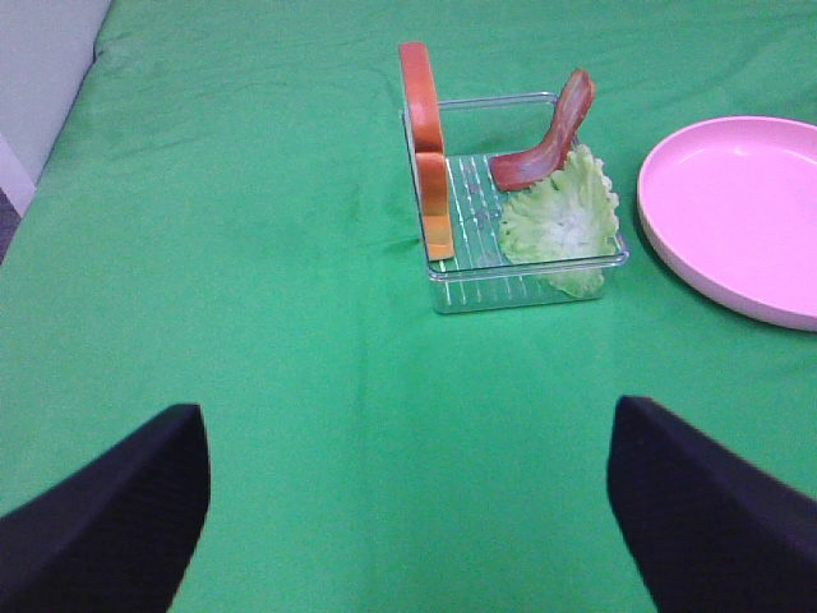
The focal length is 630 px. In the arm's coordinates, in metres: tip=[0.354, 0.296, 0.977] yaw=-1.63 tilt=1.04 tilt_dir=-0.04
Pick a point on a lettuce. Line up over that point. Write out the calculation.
Lettuce: pixel (558, 224)
Going straight down, the gripper lands: below the image
Offset right in the image ~ 0.116 m
Offset up in the image ~ 0.284 m
Image right, in the arm's axes = (cos(yaw), sin(yaw)) = (cos(-1.63), sin(-1.63)) = (-0.059, -0.998)
Image up, in the arm's axes = (-sin(yaw), cos(yaw)) = (0.998, -0.059)
Move = offset right * image right + offset up * image up = 0.116 * (-0.059, -0.998) + 0.284 * (0.998, -0.059) = (0.277, -0.133) m
Goal = tip + move = (0.354, 0.296) + (0.277, -0.133) = (0.631, 0.163) m
Length of the move = sqrt(0.277**2 + (-0.133)**2) = 0.307 m
Lined up already (within 0.02 m)? 0.307 >= 0.02, so no
